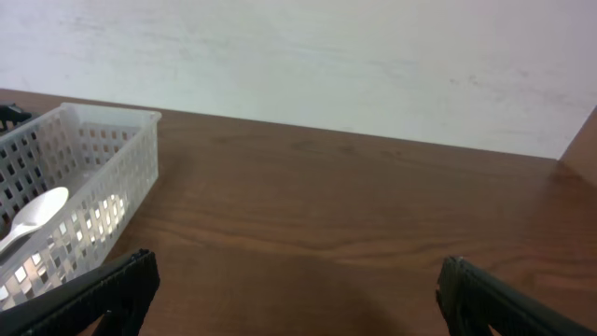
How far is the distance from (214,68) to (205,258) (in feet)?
1.252

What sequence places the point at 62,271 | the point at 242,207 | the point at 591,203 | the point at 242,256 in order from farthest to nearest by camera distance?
the point at 591,203
the point at 242,207
the point at 242,256
the point at 62,271

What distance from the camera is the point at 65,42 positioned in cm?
55.2

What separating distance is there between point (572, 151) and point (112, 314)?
2.647ft

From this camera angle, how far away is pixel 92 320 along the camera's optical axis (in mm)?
68

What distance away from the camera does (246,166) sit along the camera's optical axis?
47.0 centimetres

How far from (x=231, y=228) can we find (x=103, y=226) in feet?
0.422

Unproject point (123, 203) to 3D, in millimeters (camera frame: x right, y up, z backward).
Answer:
(-183, -39, -319)

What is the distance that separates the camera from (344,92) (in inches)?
22.79

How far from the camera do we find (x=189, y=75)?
0.573 metres

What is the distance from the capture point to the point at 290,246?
33.7cm

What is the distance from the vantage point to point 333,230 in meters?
0.368

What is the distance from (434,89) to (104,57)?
62.2 centimetres

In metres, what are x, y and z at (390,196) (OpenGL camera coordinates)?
(0.138, -0.043, -0.443)

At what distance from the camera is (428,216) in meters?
0.413

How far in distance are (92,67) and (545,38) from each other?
81.9 centimetres

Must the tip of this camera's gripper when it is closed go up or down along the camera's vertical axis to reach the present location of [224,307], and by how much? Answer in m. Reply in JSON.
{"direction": "down", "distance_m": 0.089}

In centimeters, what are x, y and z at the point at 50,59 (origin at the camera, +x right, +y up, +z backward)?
(-46.6, 20.4, -57.0)

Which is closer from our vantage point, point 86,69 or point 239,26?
point 239,26

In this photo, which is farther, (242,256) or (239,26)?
(239,26)

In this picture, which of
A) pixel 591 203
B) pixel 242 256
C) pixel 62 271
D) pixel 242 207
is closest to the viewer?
pixel 62 271

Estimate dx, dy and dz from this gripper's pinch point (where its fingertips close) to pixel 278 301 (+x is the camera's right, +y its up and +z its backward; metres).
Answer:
(-0.016, -0.088, -0.183)

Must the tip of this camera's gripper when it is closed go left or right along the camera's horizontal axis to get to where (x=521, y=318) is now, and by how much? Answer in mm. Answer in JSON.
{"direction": "right", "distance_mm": 47}

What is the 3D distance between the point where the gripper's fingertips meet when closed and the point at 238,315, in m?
0.198

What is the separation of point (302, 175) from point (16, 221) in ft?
1.101

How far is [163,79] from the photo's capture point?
58.0 cm

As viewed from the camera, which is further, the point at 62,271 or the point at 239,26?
the point at 239,26
